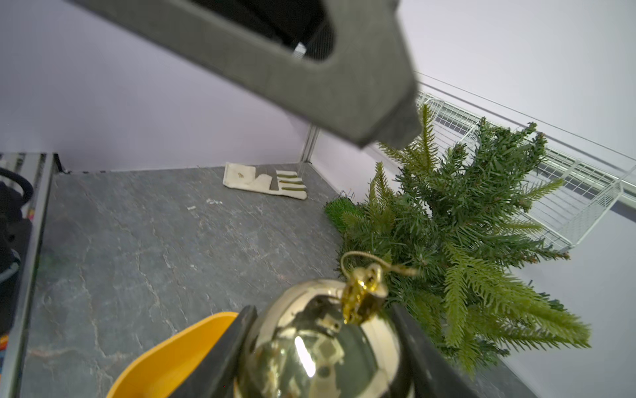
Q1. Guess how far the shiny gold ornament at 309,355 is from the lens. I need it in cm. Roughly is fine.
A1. 7 cm

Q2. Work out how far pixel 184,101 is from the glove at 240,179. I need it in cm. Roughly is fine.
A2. 24 cm

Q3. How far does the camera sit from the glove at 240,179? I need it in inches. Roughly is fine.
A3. 27 in

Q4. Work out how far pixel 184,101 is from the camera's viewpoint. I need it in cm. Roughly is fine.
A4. 59 cm

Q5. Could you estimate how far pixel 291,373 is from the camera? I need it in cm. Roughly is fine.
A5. 6 cm

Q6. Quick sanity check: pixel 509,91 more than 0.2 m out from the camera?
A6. yes

